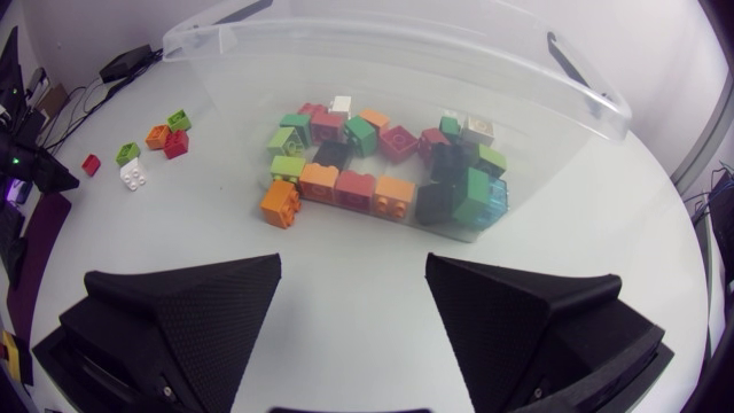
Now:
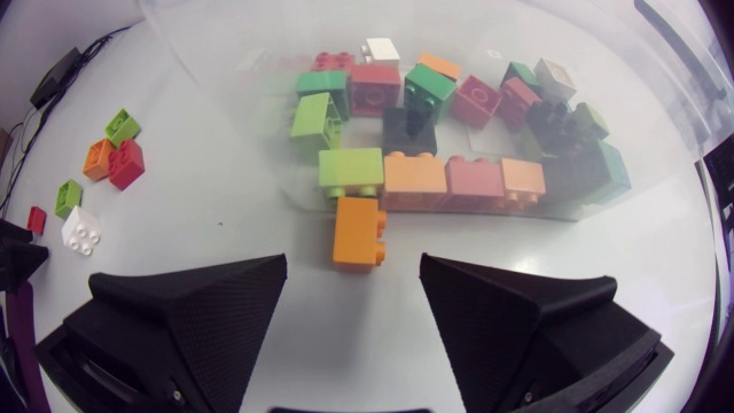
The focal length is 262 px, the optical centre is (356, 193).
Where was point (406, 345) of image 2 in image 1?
[291, 280]
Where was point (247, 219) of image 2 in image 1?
[236, 190]
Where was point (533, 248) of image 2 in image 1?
[413, 252]
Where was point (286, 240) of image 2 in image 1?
[251, 204]
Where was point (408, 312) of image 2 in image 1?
[300, 260]
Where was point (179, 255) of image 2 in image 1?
[192, 200]
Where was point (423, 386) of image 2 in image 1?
[292, 312]
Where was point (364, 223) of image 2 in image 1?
[281, 194]
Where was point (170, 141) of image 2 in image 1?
[208, 139]
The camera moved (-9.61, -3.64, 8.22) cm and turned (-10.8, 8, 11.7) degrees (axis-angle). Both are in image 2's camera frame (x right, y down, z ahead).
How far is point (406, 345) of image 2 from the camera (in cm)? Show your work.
Match in image 1: (291, 280)
Lens distortion: too large to triangulate
Depth by eye ≈ 12.1 cm
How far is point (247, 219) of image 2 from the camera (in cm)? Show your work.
Match in image 1: (236, 190)
Lens distortion: too large to triangulate
Depth by eye ≈ 15.1 cm
